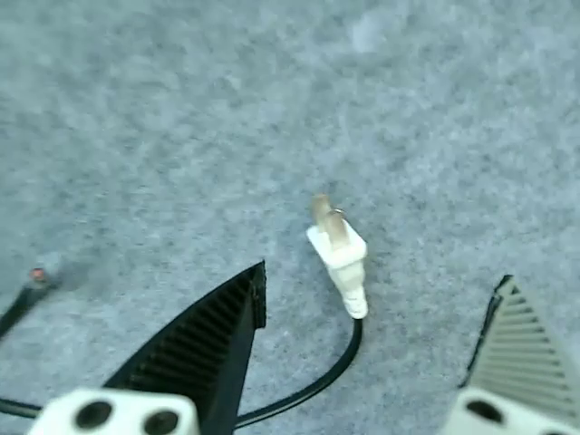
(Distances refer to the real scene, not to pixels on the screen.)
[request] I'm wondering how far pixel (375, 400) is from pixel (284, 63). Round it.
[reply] ~16 centimetres
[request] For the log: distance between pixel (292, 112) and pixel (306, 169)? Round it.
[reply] ~2 centimetres
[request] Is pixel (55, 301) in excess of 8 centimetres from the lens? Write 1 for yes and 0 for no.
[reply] 1
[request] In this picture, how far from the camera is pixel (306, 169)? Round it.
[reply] ~14 centimetres
